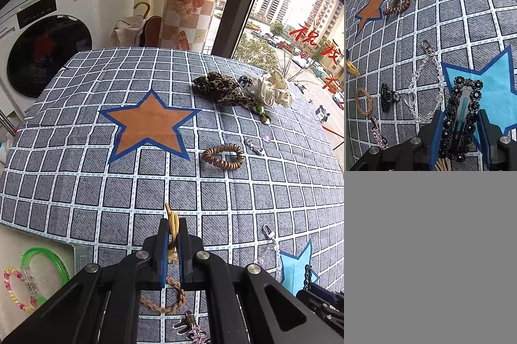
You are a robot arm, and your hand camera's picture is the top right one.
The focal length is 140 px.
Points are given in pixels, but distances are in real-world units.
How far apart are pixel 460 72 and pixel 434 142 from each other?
0.336ft

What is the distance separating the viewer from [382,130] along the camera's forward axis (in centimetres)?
21.4

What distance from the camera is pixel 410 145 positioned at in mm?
73

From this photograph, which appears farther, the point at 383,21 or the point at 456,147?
the point at 383,21

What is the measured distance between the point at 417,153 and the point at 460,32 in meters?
0.150

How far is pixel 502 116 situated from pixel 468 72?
0.208 ft

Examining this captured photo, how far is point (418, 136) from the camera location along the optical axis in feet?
0.276

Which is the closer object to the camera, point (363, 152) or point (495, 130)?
point (495, 130)

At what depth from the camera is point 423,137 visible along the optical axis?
0.270ft

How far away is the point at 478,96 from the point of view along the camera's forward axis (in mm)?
112

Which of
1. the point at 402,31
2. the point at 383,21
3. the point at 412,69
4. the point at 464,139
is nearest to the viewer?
the point at 464,139

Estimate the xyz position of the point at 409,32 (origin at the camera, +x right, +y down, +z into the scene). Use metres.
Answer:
(-0.038, -0.084, 0.211)

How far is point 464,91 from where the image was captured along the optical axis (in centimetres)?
11.6

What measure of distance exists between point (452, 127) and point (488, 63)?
8.3 centimetres

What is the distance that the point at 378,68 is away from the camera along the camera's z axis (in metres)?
0.235

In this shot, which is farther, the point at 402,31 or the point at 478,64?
the point at 402,31

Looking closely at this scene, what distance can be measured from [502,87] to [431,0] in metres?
0.178

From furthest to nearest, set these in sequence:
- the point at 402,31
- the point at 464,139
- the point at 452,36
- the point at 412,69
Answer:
the point at 402,31
the point at 412,69
the point at 452,36
the point at 464,139

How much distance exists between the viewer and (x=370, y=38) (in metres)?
0.266

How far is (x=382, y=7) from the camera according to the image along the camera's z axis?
0.880ft

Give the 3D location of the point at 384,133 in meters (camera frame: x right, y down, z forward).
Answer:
(-0.078, 0.078, 0.210)

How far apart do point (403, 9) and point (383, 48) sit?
0.078 meters

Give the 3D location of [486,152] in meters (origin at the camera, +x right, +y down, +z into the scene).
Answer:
(0.029, 0.037, 0.066)
